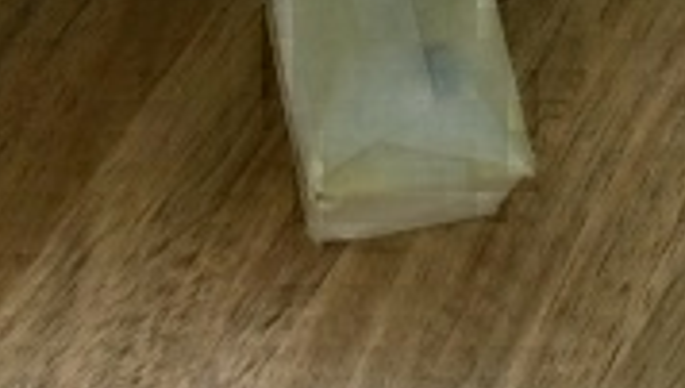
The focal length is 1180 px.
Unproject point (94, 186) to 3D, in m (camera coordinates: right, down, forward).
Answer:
(-0.042, -0.001, 0.199)

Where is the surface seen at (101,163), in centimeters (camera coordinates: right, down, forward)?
(-4.1, -0.5, 20.0)

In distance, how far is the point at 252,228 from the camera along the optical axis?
0.20m

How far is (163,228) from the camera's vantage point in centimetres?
19.8

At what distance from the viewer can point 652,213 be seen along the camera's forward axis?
0.20 meters

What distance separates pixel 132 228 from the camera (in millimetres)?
198

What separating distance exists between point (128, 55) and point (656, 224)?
92 mm

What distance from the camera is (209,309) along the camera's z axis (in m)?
0.20

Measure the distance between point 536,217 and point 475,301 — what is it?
1.7cm

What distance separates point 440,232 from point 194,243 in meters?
0.04

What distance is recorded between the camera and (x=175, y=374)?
19.4cm

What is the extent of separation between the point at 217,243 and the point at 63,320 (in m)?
0.03

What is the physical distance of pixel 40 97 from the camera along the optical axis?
20.2 centimetres

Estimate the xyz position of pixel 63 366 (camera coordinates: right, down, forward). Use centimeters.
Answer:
(-4.6, 2.9, 19.3)

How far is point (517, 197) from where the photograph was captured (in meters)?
0.20

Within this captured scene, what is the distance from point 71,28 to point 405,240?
0.226 ft

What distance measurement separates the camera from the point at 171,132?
7.95 inches

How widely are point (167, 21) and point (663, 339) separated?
3.80 inches
